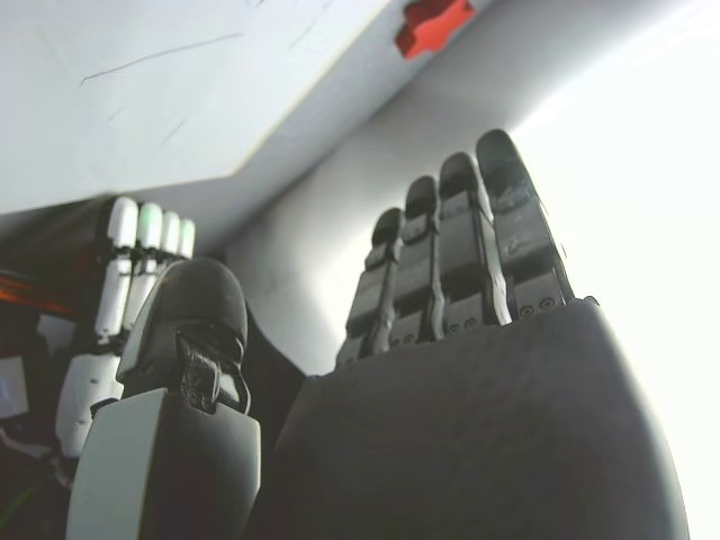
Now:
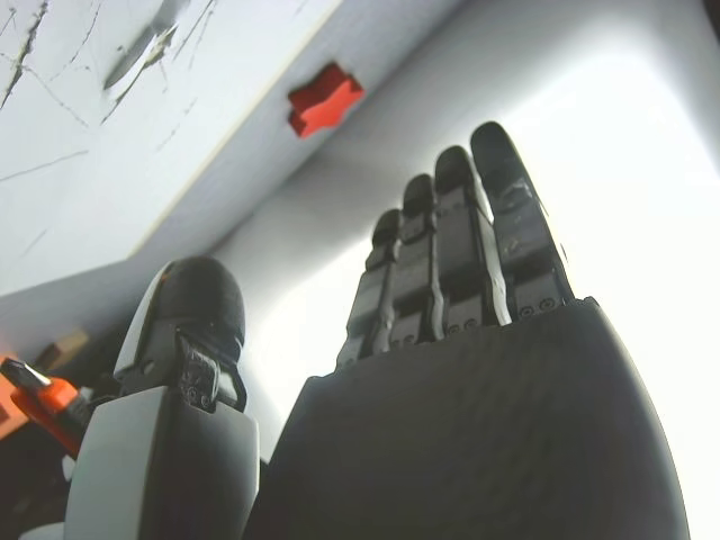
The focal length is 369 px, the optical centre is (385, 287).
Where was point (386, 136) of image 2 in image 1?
[481, 69]
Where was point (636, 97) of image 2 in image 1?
out of view
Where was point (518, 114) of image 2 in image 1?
[628, 46]
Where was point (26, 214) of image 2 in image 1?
[174, 98]
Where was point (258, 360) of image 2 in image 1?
[327, 296]
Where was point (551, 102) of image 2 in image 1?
[667, 35]
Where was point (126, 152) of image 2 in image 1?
[265, 45]
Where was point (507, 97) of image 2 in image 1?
[619, 27]
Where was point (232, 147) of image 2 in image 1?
[343, 62]
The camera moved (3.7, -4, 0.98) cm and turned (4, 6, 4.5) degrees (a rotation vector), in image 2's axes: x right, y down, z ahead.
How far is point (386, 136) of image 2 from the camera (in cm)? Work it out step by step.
Same point in image 1: (481, 69)
Lens distortion: small
With the camera's turn undone = (481, 69) rotated by (-4, -6, -4.5) degrees = (423, 101)
Disparity in x = 423 − 386 = 37 px
Pixels from centre = 423 − 385 = 38 px
Depth = (focal length × move right − pixels from centre × move ahead) ÷ disparity = (369 × 3.7 − 38 × 0.98) ÷ 37 = (1365.3 − 37.24) ÷ 37 = 1328.06 ÷ 37 = 35.9 cm
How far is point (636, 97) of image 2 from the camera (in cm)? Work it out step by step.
Same point in image 1: out of view, so can't triangulate
Estimated depth ≈ 30.0 cm
